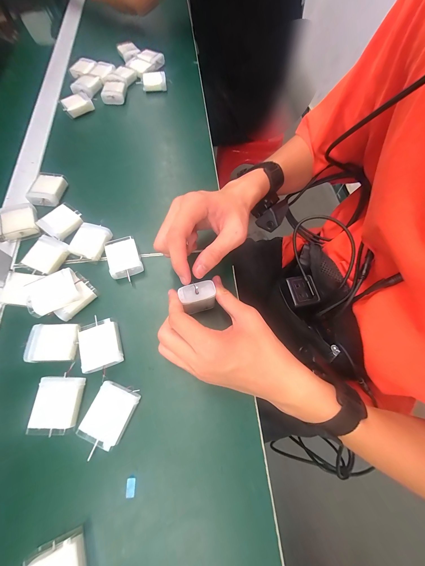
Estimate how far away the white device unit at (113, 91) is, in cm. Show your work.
Endpoints: (100, 93), (126, 93)
Physical span ≈ 5.3 cm
Apparent span = 126 − 100 = 26 px
Focal length ≈ 220 px
Distance = focal length × physical span ÷ apparent span = 220 × 5.3 ÷ 26 = 44.8 cm
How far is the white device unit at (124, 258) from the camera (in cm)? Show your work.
Endpoints: (117, 239), (130, 282)
Physical span ≈ 6.1 cm
Apparent span = √((130 − 117)² + (282 − 239)²) = 45 px
Distance = focal length × physical span ÷ apparent span = 220 × 6.1 ÷ 45 = 29.8 cm
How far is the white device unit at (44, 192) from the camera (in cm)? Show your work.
Endpoints: (28, 190), (66, 190)
Physical span ≈ 5.8 cm
Apparent span = 66 − 28 = 38 px
Distance = focal length × physical span ÷ apparent span = 220 × 5.8 ÷ 38 = 33.6 cm
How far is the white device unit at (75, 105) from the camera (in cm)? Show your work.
Endpoints: (64, 111), (91, 99)
Physical span ≈ 5.7 cm
Apparent span = √((91 − 64)² + (111 − 99)²) = 30 px
Distance = focal length × physical span ÷ apparent span = 220 × 5.7 ÷ 30 = 41.8 cm
